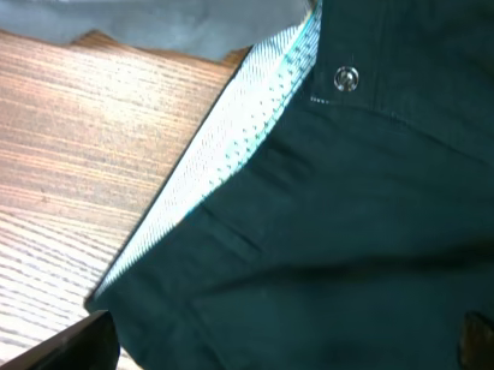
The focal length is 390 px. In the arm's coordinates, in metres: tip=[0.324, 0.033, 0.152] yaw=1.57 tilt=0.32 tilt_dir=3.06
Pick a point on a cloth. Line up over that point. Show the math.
Cloth: at (201, 16)
Spot straight below the gripper: (283, 211)
Error right in the picture ≈ -0.045 m
Error up in the picture ≈ 0.112 m
Picture right, in the arm's axes = (cos(yaw), sin(yaw)) = (cos(1.57), sin(1.57)) = (0.001, 1.000)
Picture up, in the arm's axes = (-sin(yaw), cos(yaw)) = (-1.000, 0.001)
Move = error right * picture right + error up * picture up = -0.045 * (0.001, 1.000) + 0.112 * (-1.000, 0.001) = (-0.112, -0.045) m
New position = tip + move = (0.324, 0.033) + (-0.112, -0.045) = (0.212, -0.012) m
Distance to move = sqrt((-0.112)^2 + (-0.045)^2) = 0.121 m
Lined up to begin with (within 0.02 m)? 0.121 >= 0.02, so no
